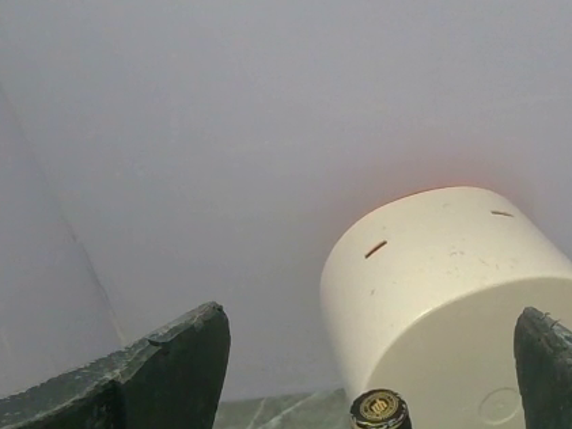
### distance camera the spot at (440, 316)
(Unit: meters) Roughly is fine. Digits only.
0.39

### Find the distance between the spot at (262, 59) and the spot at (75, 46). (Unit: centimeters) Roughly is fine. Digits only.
17

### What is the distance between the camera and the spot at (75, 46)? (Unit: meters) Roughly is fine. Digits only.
0.59

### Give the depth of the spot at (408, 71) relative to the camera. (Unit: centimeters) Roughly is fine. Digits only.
54

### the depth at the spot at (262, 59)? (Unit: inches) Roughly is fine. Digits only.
22

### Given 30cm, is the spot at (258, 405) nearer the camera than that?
no

